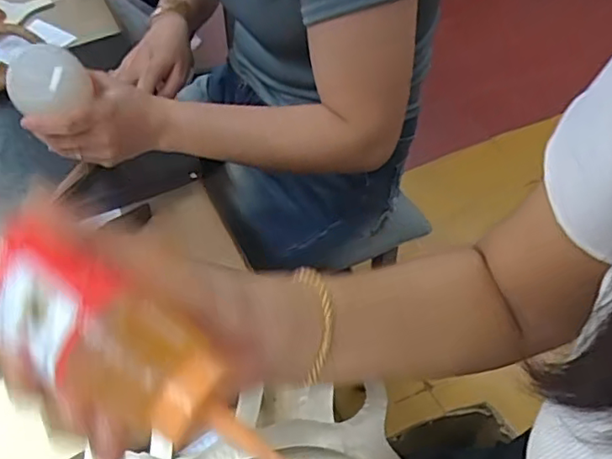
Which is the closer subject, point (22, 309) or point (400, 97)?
point (22, 309)

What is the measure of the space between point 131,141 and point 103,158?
0.103ft

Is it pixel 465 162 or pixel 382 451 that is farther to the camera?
pixel 465 162

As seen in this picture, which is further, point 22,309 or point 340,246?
point 340,246

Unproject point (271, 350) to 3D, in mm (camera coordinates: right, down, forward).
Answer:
(-17, 58, 279)

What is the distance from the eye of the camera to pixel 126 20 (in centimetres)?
101.2

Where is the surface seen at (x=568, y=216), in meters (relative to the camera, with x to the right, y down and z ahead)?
(0.122, -0.005, 0.298)

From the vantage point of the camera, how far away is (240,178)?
737 millimetres

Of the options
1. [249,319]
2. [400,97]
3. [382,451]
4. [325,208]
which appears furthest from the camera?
[325,208]

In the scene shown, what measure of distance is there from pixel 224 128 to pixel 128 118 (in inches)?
3.85

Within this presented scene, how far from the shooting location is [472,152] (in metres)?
1.730

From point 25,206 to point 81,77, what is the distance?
178 mm

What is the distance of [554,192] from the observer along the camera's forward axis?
0.312 meters

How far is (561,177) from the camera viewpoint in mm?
307

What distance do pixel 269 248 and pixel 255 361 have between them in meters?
0.498

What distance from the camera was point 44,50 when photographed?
0.487 metres

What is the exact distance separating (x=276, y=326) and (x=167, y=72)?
47.7 cm

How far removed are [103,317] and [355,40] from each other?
422 mm

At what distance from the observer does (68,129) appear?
19.81 inches

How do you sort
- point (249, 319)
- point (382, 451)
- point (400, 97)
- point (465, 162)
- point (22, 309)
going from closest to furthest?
point (22, 309)
point (249, 319)
point (382, 451)
point (400, 97)
point (465, 162)

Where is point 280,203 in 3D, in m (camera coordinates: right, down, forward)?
(-0.035, -0.031, 0.752)

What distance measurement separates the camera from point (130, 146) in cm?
54.6

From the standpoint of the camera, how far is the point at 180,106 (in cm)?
57.9
